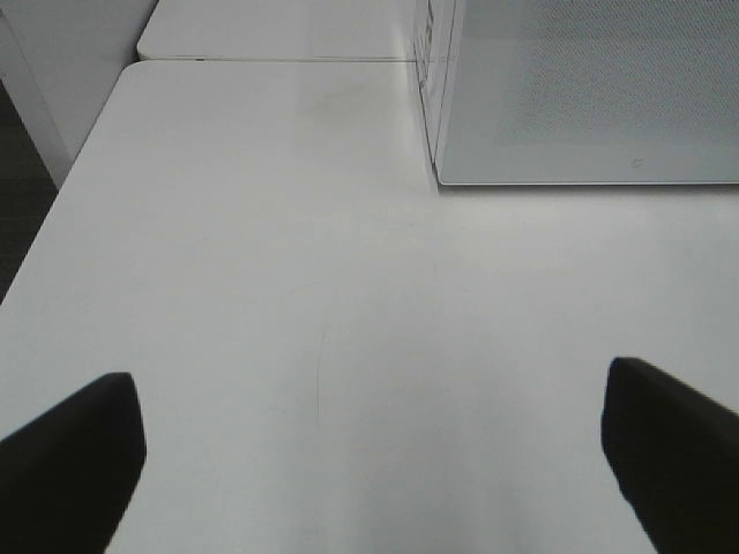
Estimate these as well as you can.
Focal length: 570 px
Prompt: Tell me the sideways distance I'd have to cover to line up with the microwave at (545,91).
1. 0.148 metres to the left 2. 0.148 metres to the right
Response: 2.

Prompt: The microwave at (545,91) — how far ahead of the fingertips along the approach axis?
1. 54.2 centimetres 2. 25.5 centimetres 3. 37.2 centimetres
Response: 3.

